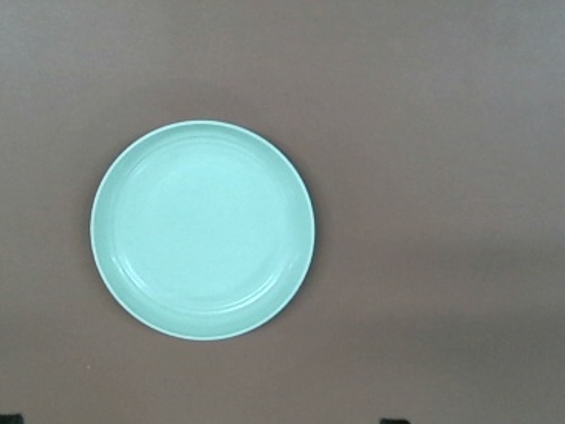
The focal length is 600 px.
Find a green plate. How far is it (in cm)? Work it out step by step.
Location: (203, 220)
Edge pixels: (92, 230), (313, 230)
Size in pixels = 313 - 92 = 221 px
True size ≈ 19.8 cm
Distance = focal length · true size / size in pixels = 600 · 19.8 / 221 = 53.8 cm
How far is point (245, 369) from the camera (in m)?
0.579
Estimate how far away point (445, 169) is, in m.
0.544
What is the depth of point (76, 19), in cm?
52.7
